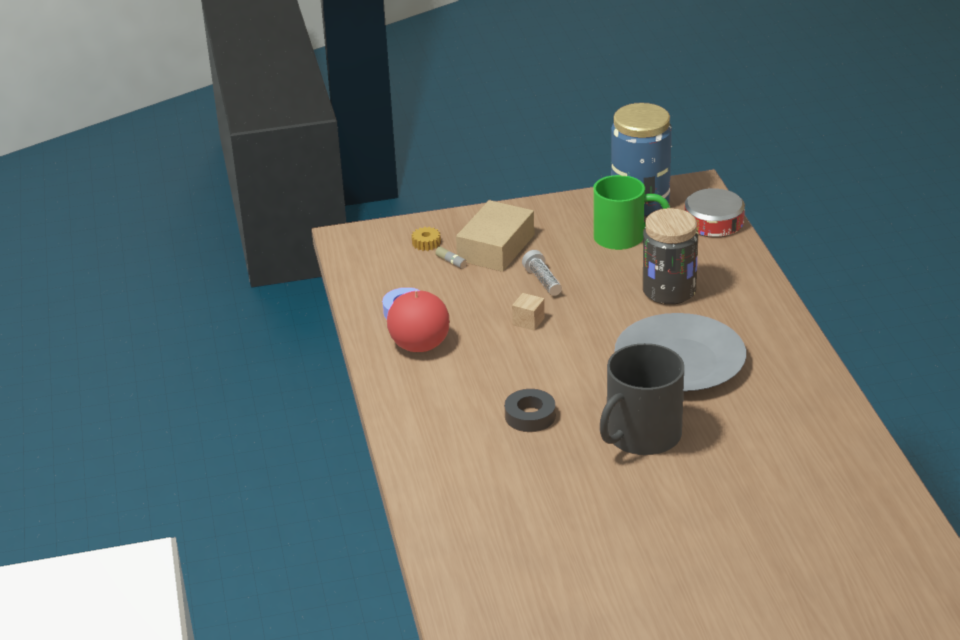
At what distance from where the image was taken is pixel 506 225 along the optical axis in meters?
2.45

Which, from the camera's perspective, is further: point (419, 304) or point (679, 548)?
point (419, 304)

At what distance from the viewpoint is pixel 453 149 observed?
4.55 meters

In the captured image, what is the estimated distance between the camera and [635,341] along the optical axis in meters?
2.27

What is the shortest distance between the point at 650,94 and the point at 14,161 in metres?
1.70

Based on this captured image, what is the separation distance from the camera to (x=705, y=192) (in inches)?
99.23

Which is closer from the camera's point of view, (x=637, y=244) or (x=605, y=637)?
(x=605, y=637)

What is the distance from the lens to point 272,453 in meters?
3.56

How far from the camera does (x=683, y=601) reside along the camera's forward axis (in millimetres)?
1896

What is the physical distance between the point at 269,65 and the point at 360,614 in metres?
1.47

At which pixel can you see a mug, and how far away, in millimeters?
(643, 409), 2060 millimeters

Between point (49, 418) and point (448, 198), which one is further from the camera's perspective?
point (448, 198)

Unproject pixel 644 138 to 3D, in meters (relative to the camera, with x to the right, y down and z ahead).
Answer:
(0.231, -0.255, 2.463)

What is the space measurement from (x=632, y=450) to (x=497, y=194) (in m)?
2.31

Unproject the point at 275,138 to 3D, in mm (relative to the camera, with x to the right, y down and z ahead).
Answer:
(-449, -399, 3849)

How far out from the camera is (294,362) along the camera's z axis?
12.507 ft

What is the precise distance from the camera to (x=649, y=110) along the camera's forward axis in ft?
8.19

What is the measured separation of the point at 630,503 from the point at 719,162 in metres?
2.53

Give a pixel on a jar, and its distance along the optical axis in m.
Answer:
[670, 256], 2.303 m
